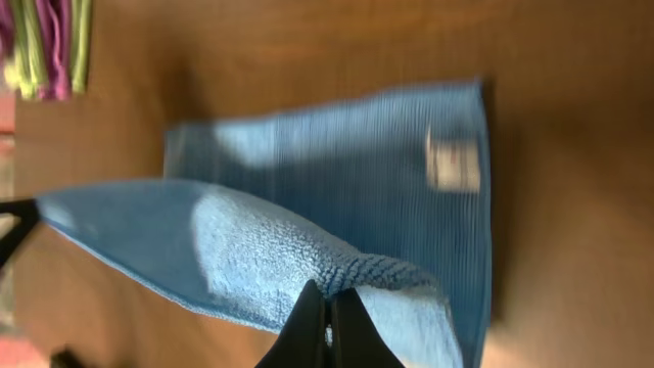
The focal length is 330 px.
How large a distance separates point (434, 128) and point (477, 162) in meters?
0.028

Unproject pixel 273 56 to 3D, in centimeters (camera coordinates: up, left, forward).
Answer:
(9.5, 3.8, 24.9)

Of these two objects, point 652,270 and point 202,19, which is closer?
point 652,270

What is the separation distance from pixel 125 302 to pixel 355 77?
39.0cm

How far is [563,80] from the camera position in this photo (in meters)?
0.144

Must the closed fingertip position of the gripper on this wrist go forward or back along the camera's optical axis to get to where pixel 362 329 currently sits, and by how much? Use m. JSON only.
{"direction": "back", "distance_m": 0.029}

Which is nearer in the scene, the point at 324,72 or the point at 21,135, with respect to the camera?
the point at 324,72

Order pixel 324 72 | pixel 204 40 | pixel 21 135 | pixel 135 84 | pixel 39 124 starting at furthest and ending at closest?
1. pixel 21 135
2. pixel 39 124
3. pixel 135 84
4. pixel 204 40
5. pixel 324 72

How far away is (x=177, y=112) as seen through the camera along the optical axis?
0.329 meters

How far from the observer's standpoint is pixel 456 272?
170 millimetres

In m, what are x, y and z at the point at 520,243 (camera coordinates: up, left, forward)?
(-0.029, -0.092, 0.154)

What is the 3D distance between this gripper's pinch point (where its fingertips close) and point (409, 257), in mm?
102

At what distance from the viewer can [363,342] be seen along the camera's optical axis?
61 mm

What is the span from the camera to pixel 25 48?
0.430 m

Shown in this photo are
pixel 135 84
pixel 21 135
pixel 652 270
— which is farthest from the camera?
pixel 21 135

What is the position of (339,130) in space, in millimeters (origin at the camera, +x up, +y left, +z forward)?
(34, -10, 213)

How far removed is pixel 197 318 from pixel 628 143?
0.332 m

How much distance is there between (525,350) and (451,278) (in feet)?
0.144

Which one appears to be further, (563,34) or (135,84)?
(135,84)

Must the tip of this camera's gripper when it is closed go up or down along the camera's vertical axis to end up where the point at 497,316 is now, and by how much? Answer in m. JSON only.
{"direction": "down", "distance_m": 0.030}

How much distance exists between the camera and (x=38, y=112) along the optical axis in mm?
617

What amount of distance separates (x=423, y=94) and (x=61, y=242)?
622 mm

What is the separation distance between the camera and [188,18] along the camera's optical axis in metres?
0.317

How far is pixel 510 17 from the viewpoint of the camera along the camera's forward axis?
0.513ft

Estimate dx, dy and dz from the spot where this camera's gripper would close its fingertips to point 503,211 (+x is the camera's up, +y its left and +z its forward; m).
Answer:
(0.021, -0.087, 0.064)

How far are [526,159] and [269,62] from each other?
0.186m

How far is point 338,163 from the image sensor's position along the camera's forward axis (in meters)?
0.213
